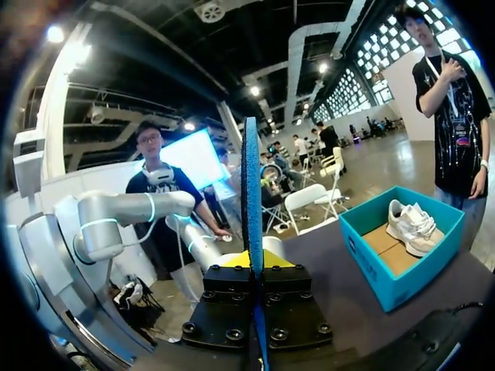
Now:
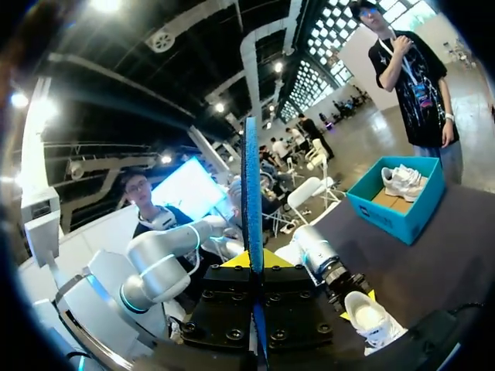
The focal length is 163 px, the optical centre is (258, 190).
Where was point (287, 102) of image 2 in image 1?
[322, 105]
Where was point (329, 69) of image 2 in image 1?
[371, 85]
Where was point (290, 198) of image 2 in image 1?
[288, 199]
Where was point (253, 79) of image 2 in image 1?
[294, 72]
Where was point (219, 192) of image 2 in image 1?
[220, 172]
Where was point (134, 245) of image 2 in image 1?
[82, 198]
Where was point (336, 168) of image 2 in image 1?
[349, 183]
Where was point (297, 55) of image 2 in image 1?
[344, 62]
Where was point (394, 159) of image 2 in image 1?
[409, 194]
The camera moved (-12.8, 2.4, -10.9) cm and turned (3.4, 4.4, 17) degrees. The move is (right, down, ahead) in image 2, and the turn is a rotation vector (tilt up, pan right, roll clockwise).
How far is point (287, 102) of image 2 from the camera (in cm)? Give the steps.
Same point in image 1: (322, 105)
Lens distortion: too large to triangulate
Depth by eye ≈ 670.2 cm
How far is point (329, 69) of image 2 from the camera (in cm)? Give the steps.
Same point in image 1: (371, 85)
Lens distortion: too large to triangulate
Depth by eye ≈ 493.9 cm
